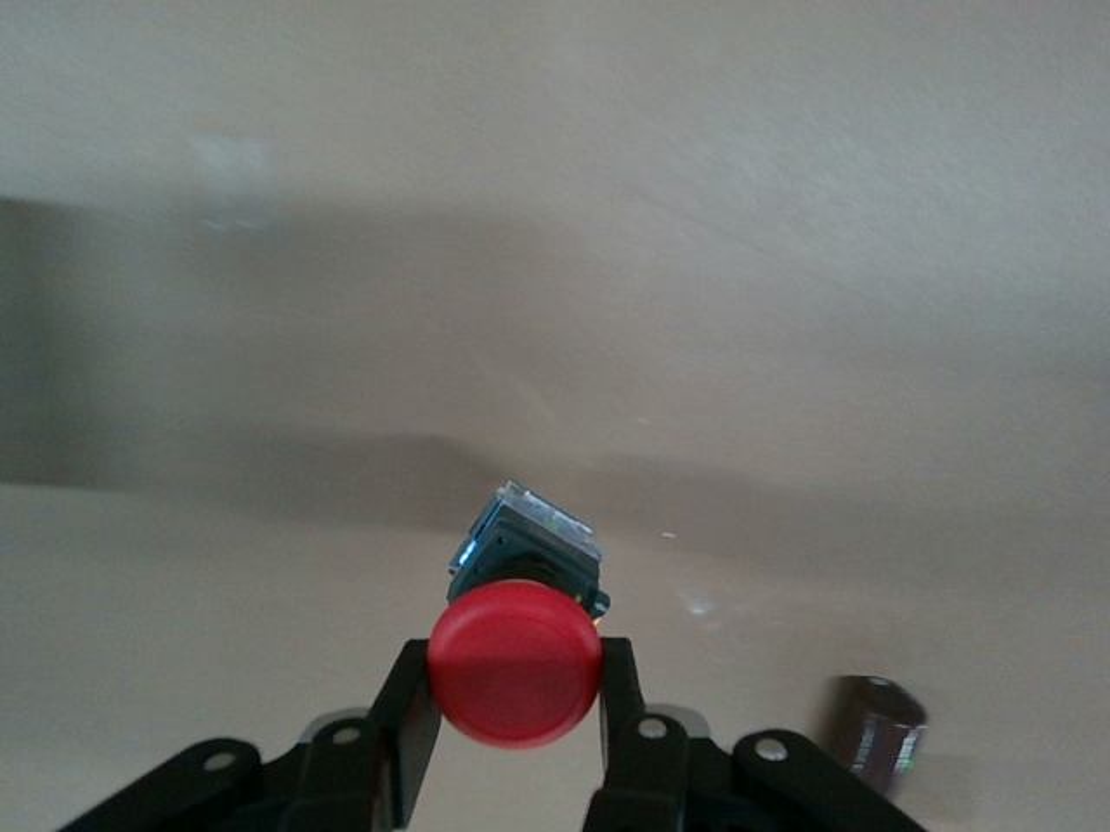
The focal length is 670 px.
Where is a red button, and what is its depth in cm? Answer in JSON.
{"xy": [514, 650], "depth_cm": 14.3}
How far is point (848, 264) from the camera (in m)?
0.250
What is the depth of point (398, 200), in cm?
24.2
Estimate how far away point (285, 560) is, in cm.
29.0
